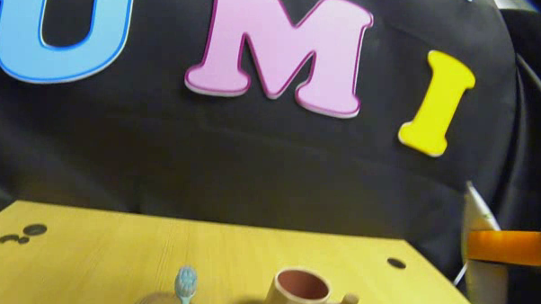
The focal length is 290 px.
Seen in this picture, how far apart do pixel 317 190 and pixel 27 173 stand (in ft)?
2.226

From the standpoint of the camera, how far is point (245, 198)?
2.067 feet

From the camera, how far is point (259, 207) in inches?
25.37

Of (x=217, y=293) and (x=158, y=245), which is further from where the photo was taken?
(x=158, y=245)

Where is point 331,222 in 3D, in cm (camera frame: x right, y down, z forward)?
(16.0, 19.3, 70.6)

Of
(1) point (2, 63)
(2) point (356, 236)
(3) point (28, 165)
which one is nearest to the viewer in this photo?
(1) point (2, 63)

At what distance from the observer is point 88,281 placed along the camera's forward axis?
330 millimetres

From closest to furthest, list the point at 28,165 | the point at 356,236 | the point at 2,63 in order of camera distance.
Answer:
the point at 2,63 < the point at 28,165 < the point at 356,236

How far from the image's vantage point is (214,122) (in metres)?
0.554

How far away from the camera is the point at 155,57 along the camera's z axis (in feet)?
1.582

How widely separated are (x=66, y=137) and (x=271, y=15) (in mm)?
495

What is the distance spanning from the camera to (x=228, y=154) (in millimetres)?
584

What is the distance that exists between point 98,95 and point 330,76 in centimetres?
45.8

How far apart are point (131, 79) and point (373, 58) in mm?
500

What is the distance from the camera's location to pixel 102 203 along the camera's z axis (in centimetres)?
55.7

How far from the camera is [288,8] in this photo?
1.691 ft

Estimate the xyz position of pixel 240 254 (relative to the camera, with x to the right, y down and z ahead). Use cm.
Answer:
(-5.5, 22.8, 53.4)

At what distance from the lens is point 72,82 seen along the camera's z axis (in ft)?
1.465

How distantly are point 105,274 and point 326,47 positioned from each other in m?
0.636

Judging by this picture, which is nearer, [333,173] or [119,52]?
[119,52]

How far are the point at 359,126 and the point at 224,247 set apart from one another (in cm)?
42.1

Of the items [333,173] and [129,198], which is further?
[333,173]

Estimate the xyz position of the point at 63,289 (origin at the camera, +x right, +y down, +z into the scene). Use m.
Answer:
(-0.299, 0.219, 0.294)
